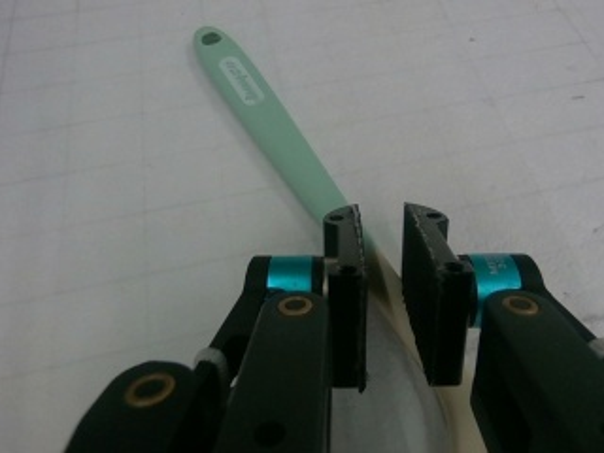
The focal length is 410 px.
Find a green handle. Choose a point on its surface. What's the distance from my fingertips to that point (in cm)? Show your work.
Where the fingertips would meet: pixel (371, 249), depth ~ 11.2 cm
Green handle: pixel (240, 83), depth ~ 13.9 cm
Ahead = object depth - fingertip depth = 13.9 - 11.2 = 2.7 cm
Right of the fingertips ~ -4.2 cm
Down from the fingertips ~ -5.5 cm
Distance = sqrt(ahead**2 + right**2 + down**2) = sqrt(2.7**2 + (-4.2)**2 + (-5.5)**2) = 7.4 cm
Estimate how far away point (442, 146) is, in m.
0.14
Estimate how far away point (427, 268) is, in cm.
7.6
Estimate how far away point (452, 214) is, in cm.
12.3
